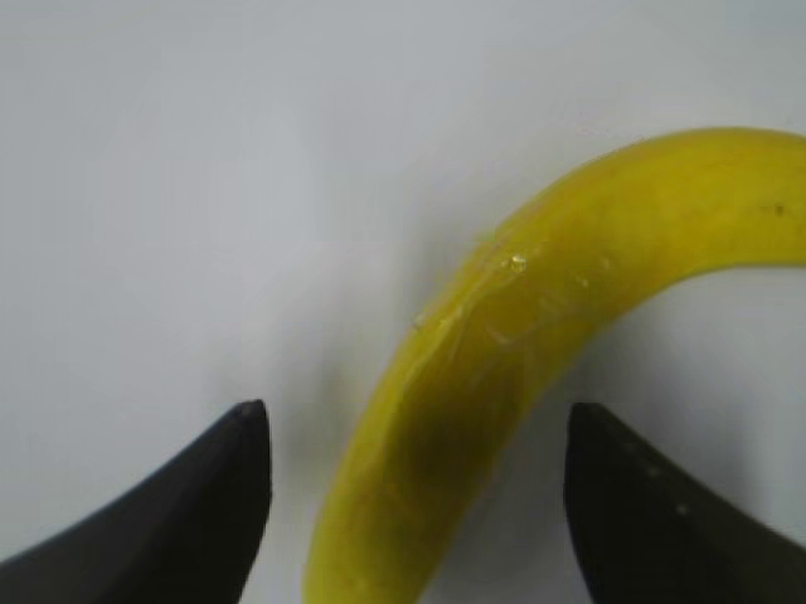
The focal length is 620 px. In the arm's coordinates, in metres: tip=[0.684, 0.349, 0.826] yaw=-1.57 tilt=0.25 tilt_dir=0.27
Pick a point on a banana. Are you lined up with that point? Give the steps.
Banana: pixel (529, 341)
Spot straight below the gripper: (422, 415)
Offset right in the image ~ 0.024 m
Offset up in the image ~ 0.017 m
Image right, in the arm's axes = (cos(yaw), sin(yaw)) = (cos(-1.57), sin(-1.57)) = (0.001, -1.000)
Image up, in the arm's axes = (-sin(yaw), cos(yaw)) = (1.000, 0.001)
Move = offset right * image right + offset up * image up = 0.024 * (0.001, -1.000) + 0.017 * (1.000, 0.001) = (0.017, -0.024) m
Goal = tip + move = (0.684, 0.349) + (0.017, -0.024) = (0.701, 0.325) m
Distance to move = sqrt(0.017**2 + (-0.024)**2) = 0.029 m
Lined up (within 0.02 m)? 0.029 >= 0.02, so no
